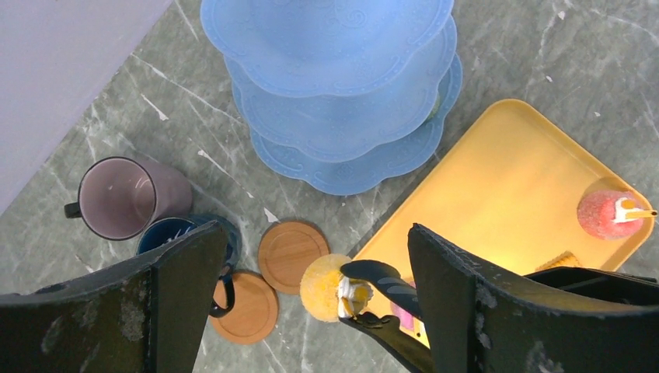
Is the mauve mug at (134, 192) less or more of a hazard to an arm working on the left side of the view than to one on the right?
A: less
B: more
B
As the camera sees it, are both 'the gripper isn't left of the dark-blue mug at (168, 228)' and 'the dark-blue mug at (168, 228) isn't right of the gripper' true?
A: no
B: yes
B
